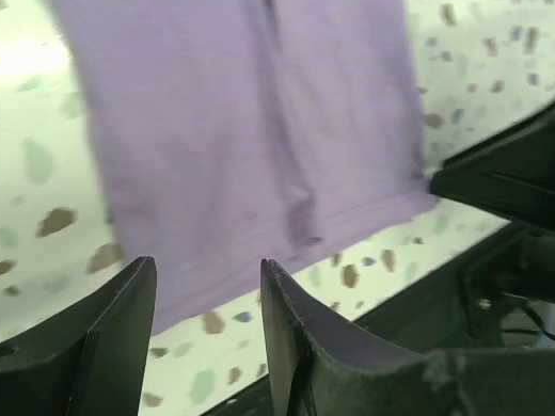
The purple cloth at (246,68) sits 0.241 m from the camera.
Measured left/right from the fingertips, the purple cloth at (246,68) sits 0.018 m to the right.
